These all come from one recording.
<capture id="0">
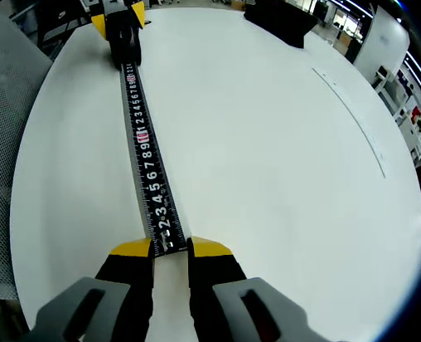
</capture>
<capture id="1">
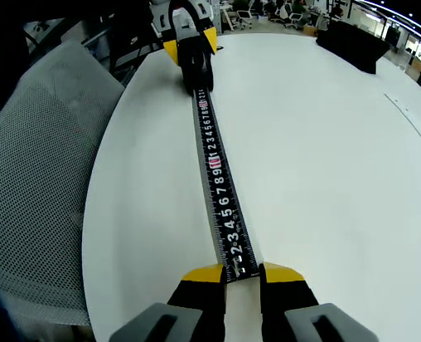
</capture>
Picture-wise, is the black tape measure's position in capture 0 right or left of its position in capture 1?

left

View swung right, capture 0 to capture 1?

no

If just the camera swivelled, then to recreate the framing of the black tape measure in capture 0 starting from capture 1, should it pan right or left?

right

